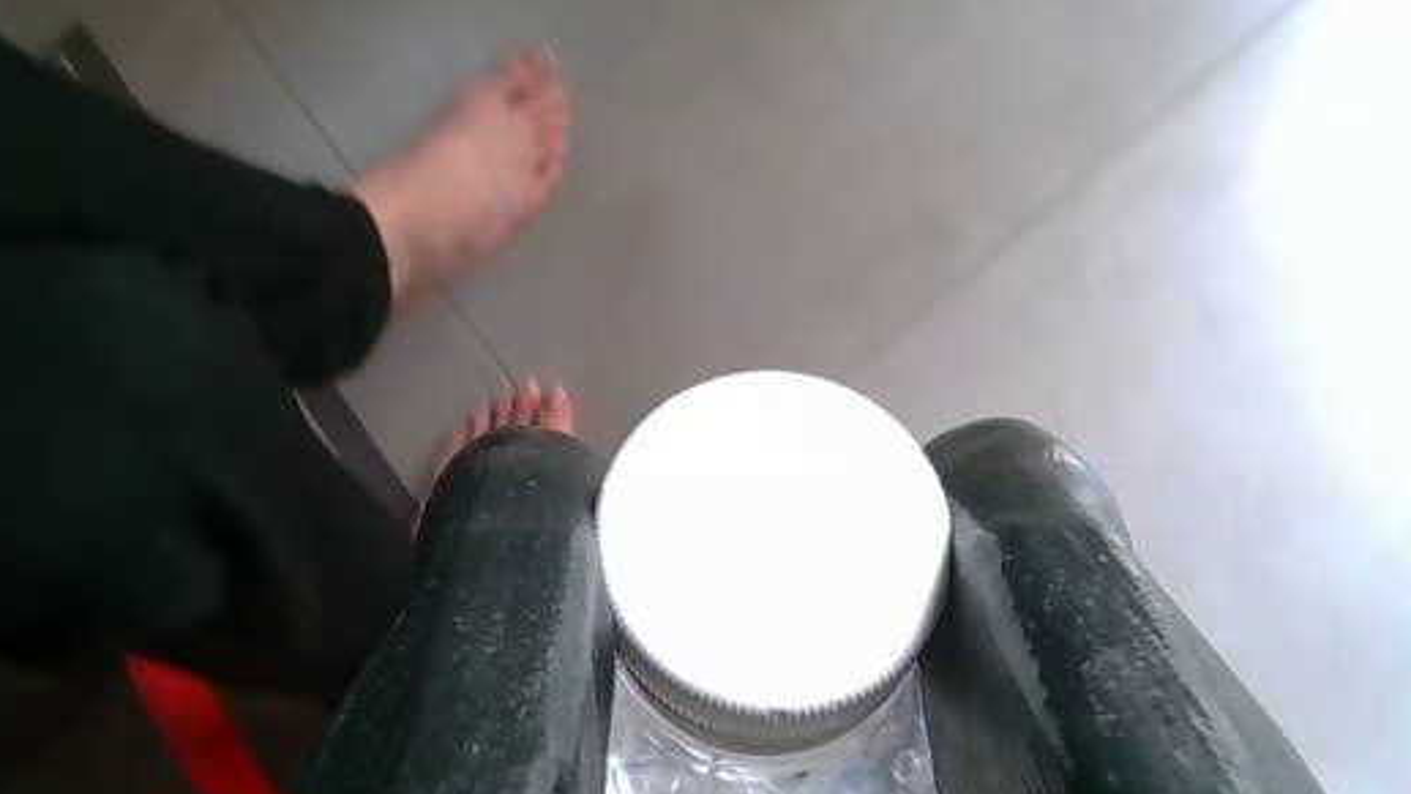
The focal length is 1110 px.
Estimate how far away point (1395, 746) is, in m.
0.59
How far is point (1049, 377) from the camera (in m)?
0.67
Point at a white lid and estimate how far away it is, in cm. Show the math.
Location: (771, 511)
Edge pixels: (748, 372), (805, 717)
Apparent size = √((805 - 748)² + (717 - 372)²) = 350 px
True size ≈ 2.8 cm
Depth = focal length · true size / apparent size = 1110 · 2.8 / 350 = 8.9 cm
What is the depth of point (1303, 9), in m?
0.69
